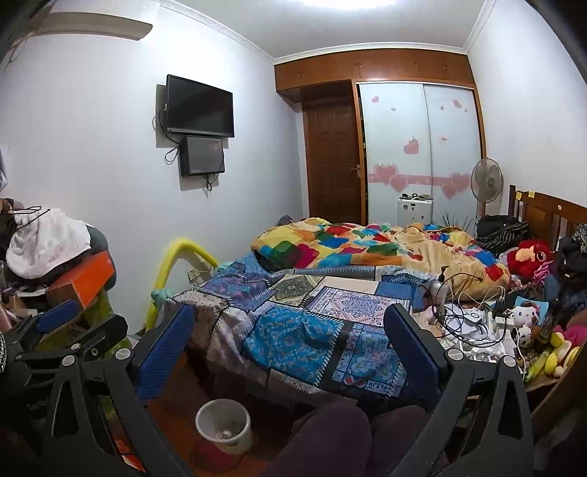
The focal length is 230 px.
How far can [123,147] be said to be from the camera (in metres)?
0.945

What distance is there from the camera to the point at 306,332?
59.4 centimetres

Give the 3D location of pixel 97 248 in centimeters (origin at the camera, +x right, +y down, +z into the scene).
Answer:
(-73.2, 2.1, 64.8)

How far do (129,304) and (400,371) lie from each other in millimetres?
1347

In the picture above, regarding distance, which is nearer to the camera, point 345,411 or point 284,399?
point 345,411

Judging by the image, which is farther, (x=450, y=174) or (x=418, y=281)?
(x=450, y=174)

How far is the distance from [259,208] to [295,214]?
944 mm

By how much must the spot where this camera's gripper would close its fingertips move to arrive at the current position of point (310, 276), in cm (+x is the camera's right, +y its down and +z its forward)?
(9.6, 10.0, 77.8)

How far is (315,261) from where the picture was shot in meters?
1.085

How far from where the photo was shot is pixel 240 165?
196.3 centimetres

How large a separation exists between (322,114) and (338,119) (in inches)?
10.03

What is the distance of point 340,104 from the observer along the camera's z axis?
8.787 ft

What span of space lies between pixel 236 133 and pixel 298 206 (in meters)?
1.587

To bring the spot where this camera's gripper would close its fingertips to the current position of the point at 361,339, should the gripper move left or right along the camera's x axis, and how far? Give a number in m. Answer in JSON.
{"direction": "right", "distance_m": 0.195}

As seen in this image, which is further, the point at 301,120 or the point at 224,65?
the point at 301,120

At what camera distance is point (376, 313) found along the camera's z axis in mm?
615

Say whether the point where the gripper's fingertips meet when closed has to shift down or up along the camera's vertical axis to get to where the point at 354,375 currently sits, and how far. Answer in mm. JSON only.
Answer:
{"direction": "down", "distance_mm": 300}

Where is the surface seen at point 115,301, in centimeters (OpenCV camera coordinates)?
(-95.6, 32.6, 97.0)

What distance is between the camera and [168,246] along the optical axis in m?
1.336

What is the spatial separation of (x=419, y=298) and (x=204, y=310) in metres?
0.706

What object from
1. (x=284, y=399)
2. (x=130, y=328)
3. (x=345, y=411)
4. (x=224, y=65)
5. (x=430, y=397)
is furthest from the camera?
(x=224, y=65)

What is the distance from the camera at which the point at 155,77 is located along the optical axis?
0.997 m

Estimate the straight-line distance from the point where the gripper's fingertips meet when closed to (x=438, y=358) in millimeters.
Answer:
88

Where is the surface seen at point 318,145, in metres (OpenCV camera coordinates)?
(0.465, -1.393, 3.007)

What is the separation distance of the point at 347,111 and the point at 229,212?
7.161 feet

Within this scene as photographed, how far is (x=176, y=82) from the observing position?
3.549 ft

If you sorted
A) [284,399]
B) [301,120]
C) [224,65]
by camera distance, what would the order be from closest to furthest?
[284,399] < [224,65] < [301,120]
